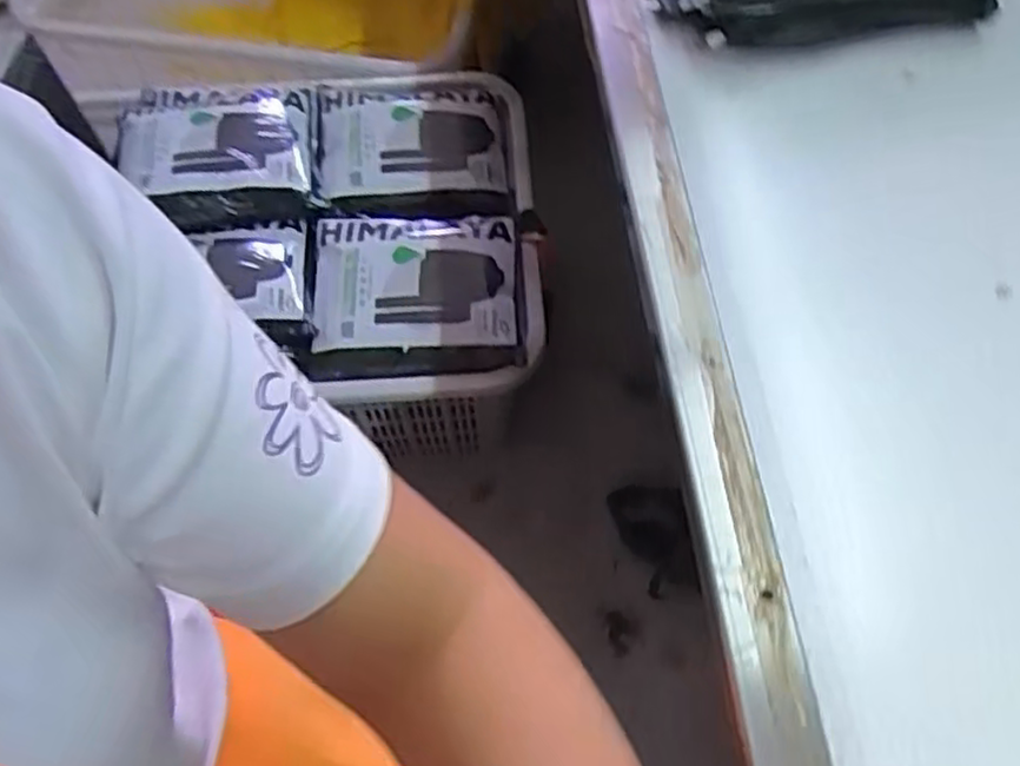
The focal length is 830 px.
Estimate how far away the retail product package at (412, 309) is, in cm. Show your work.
Endpoints: (312, 303), (517, 303)
Actual size ≈ 28.2 cm
Size in the image = 517 − 312 = 205 px
Distance = focal length × actual size ÷ size in the image = 830 × 28.2 ÷ 205 = 114.2 cm
